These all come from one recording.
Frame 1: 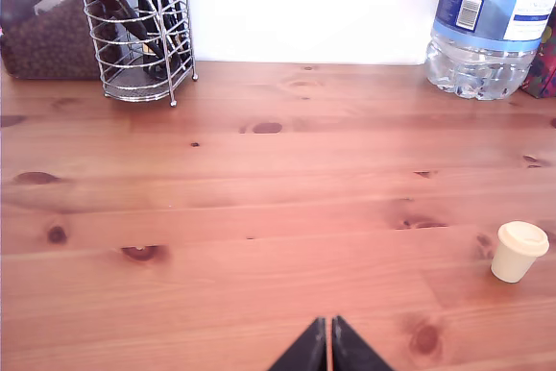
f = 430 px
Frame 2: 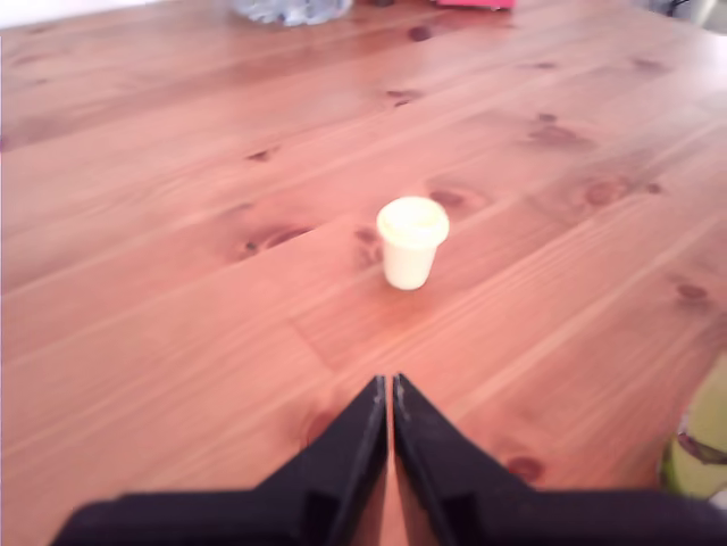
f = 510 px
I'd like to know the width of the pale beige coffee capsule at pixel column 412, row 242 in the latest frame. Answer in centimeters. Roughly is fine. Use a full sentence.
The width across the pale beige coffee capsule at pixel column 412, row 242 in the latest frame works out to 3 cm.
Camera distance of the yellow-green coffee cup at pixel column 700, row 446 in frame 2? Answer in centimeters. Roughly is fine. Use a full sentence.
The distance from the camera to the yellow-green coffee cup at pixel column 700, row 446 in frame 2 is 18 cm.
